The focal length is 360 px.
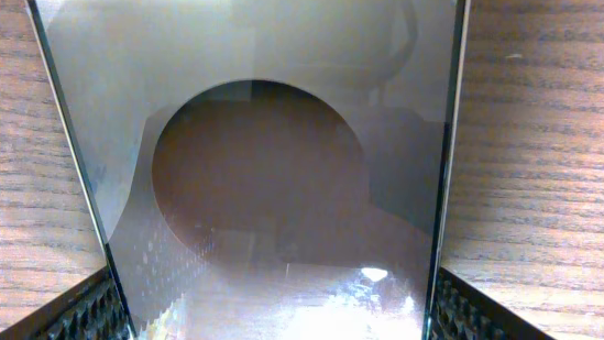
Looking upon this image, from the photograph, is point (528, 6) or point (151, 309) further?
point (151, 309)

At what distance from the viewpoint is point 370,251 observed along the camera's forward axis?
91 mm

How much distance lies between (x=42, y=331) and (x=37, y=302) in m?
0.048

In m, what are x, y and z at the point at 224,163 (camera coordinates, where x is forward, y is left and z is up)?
(0.081, 0.018, 0.002)

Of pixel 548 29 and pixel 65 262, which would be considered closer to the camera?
pixel 548 29

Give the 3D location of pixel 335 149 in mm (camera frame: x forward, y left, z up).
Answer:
(80, -7, 5)

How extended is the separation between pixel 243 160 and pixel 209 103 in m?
0.015

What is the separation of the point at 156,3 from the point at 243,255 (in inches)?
2.37

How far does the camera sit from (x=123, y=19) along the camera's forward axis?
6.8 centimetres

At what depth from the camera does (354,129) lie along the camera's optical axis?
3.10 inches

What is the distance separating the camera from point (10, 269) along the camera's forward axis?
9.3 centimetres

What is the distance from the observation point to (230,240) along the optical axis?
0.088 m

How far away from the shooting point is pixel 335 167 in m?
0.082

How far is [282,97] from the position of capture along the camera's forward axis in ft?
0.248

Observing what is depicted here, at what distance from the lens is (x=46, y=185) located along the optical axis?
0.083 metres

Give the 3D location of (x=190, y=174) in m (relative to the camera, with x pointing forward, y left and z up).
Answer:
(0.082, 0.026, -0.001)

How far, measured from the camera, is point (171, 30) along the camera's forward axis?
0.228 ft

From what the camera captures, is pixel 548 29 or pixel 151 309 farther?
pixel 151 309

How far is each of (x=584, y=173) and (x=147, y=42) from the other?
10.2 centimetres

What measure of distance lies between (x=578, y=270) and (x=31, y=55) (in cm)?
14.1

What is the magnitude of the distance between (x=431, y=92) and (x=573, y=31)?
0.029 m
